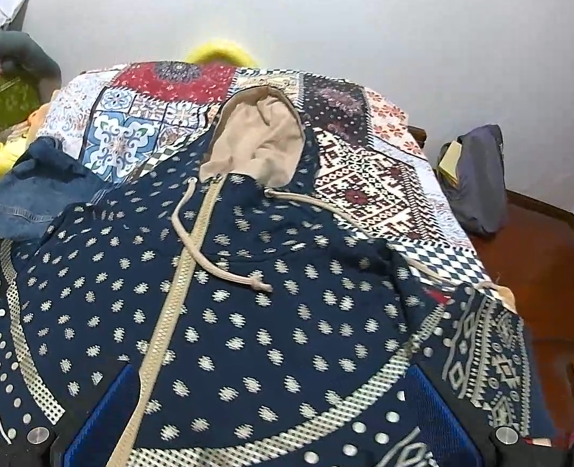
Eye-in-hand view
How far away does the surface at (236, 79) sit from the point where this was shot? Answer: approx. 63.5cm
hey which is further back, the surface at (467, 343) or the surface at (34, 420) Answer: the surface at (467, 343)
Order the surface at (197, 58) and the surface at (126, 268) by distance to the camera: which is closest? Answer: the surface at (126, 268)
